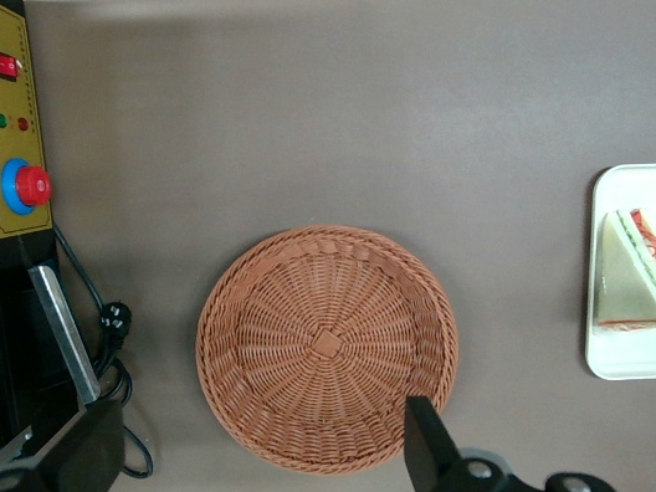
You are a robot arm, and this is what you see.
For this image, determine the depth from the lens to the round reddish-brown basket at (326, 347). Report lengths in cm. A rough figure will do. 58 centimeters
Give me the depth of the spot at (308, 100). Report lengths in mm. 551 millimeters
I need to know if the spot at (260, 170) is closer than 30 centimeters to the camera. No
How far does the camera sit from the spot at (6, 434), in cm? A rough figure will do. 46 centimeters
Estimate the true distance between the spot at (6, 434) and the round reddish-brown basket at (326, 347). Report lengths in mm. 336 millimeters
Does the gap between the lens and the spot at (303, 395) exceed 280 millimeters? Yes
